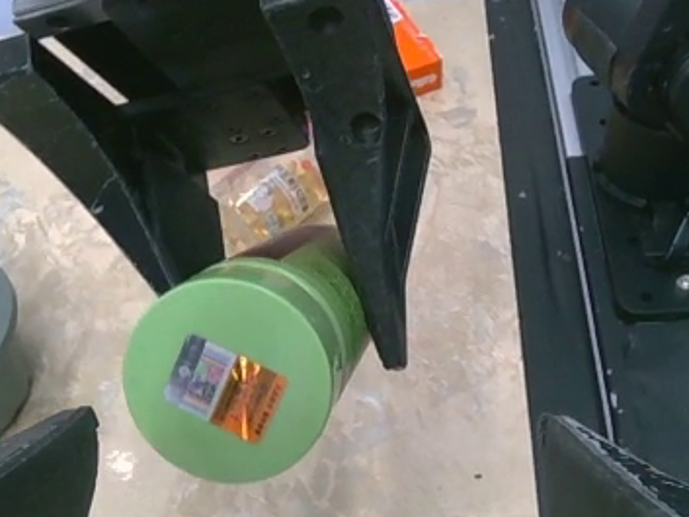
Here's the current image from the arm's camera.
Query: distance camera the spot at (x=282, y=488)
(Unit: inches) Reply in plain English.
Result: I'd say 14.3 in.
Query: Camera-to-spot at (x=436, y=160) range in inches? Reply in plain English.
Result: 19.8 in from the camera.
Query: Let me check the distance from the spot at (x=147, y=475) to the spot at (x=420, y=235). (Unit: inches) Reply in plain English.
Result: Roughly 8.2 in.
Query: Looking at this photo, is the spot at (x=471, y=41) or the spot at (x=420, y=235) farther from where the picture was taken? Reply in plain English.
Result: The spot at (x=471, y=41) is farther.
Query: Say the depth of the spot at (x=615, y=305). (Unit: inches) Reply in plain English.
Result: 15.7 in.
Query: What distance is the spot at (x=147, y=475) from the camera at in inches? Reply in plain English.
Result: It's roughly 14.9 in from the lens.
